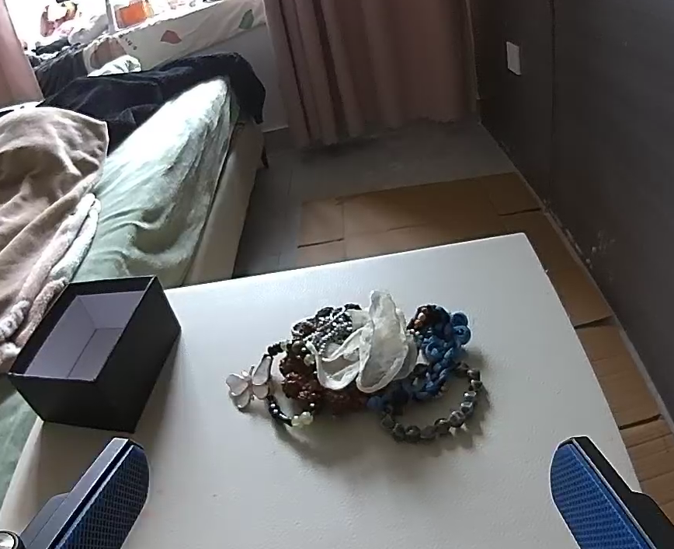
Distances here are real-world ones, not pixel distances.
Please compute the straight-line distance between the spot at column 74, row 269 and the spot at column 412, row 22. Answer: About 1.38 meters apart.
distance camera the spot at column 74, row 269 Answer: Roughly 0.53 meters from the viewpoint.
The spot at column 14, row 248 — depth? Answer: Depth: 0.51 meters.
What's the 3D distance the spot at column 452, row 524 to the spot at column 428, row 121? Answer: About 1.71 meters, straight-line.
